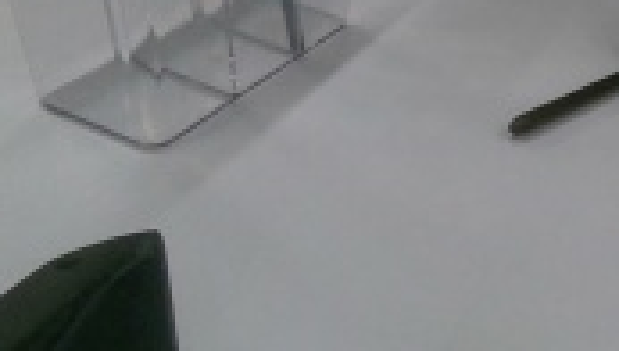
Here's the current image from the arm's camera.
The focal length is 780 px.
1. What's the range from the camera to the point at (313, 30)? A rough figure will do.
About 34 centimetres
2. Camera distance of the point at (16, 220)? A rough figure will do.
About 26 centimetres
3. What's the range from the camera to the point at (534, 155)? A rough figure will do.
About 28 centimetres
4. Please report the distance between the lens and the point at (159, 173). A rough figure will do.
About 28 centimetres
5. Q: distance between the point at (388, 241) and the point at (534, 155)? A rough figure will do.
About 8 centimetres
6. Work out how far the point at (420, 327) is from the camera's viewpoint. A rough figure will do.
About 22 centimetres
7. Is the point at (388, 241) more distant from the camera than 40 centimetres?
Nope
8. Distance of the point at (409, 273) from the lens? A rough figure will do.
About 24 centimetres
